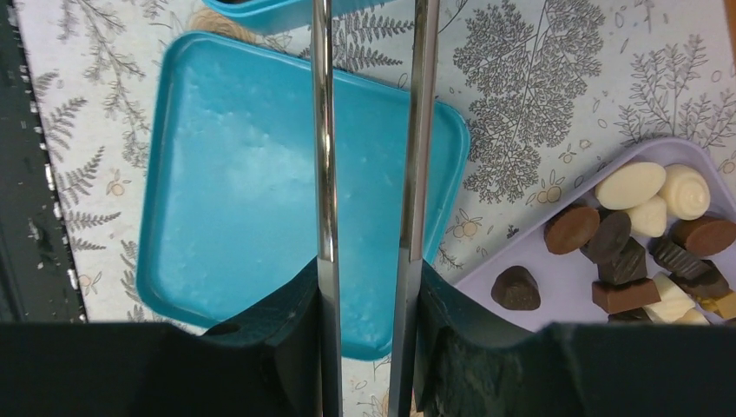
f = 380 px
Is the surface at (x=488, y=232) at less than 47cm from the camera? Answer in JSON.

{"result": true}

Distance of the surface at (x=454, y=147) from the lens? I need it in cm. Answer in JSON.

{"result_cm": 23.4}

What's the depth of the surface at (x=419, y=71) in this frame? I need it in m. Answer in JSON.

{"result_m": 0.094}

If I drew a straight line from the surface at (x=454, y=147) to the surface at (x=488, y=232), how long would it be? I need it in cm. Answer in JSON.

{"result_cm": 6.4}

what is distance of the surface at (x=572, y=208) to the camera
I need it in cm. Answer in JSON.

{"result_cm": 23.4}

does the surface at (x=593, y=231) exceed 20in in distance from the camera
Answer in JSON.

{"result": false}

